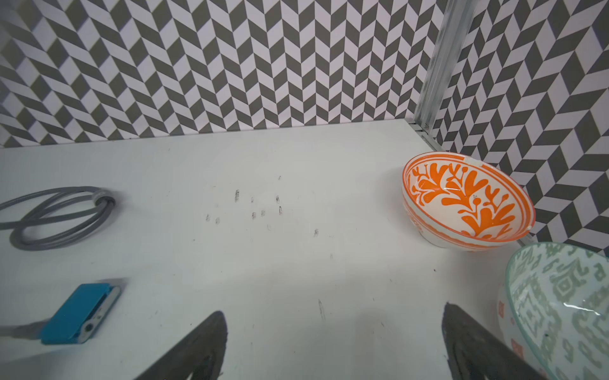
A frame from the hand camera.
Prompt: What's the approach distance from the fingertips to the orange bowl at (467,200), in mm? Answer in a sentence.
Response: The approach depth from the fingertips to the orange bowl at (467,200) is about 175 mm.

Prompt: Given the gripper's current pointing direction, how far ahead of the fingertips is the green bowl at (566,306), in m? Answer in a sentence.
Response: The approach-axis offset between the TCP and the green bowl at (566,306) is 0.055 m.

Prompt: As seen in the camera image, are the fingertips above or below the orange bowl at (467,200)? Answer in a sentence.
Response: The fingertips appear below the orange bowl at (467,200) in the camera image.

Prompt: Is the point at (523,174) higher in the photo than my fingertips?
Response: Yes.

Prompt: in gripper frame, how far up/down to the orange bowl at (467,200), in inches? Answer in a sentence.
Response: In the tool frame, the vertical correction needed to align with the orange bowl at (467,200) is 1.3 in down.

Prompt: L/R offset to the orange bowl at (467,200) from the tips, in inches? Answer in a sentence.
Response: Laterally, the orange bowl at (467,200) lies away from the gripper tips by 7.0 in to the right.

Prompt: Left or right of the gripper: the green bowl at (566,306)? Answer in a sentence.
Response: To bring the tool in line with the green bowl at (566,306), nudge it right.

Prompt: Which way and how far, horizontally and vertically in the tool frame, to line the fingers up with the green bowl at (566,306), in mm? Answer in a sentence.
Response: Aligning the claw with the green bowl at (566,306) in the gripper's own frame takes 194 mm to the right and 61 mm down.

